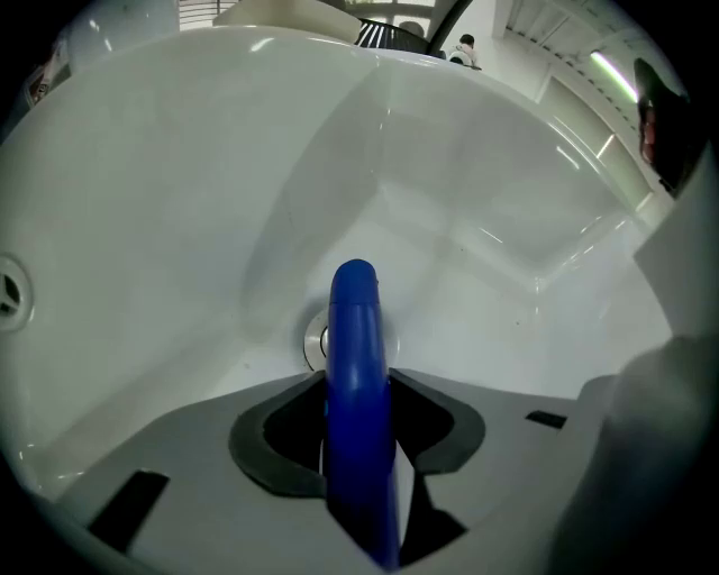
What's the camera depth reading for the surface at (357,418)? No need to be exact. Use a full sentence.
The surface at (357,418) lies at roughly 7 centimetres from the camera.

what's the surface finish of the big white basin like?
It's smooth and glossy, with bright light reflections.

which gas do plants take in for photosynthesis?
carbon dioxide

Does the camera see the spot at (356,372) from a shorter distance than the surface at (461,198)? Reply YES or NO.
YES

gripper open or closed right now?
closed around something

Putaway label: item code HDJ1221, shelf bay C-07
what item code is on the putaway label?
HDJ1221

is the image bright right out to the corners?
no, the corners are dark

